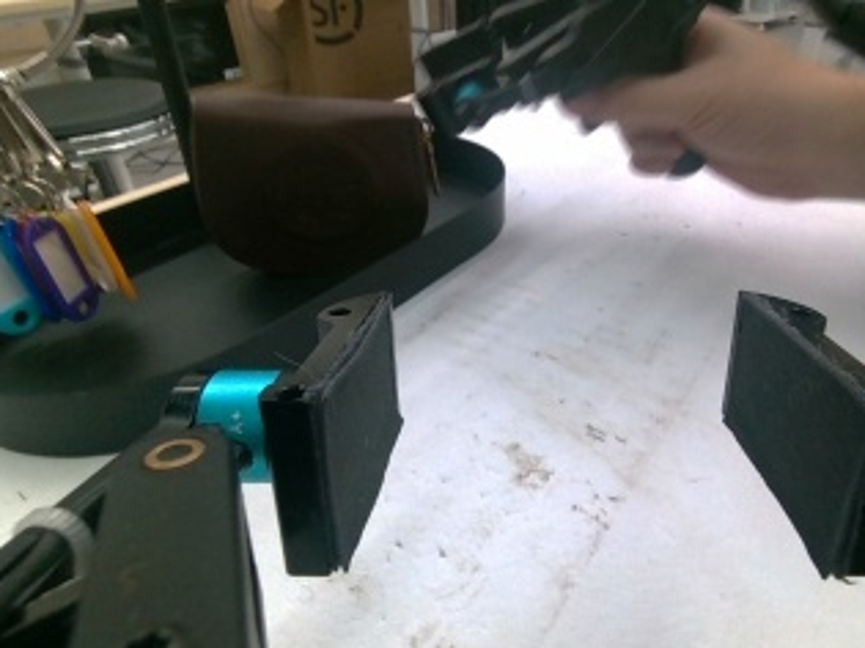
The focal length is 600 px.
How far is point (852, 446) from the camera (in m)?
0.076
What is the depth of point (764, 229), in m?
0.363
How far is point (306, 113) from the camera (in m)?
0.262
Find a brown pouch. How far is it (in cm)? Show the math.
Position in the image: (311, 163)
Opposite edges: (193, 182), (427, 182)
Size in the image = 427 - 193 = 234 px
Actual size: about 10.5 cm
Distance from the camera = focal length * actual size / size in the image = 600 * 10.5 / 234 = 26.9 cm
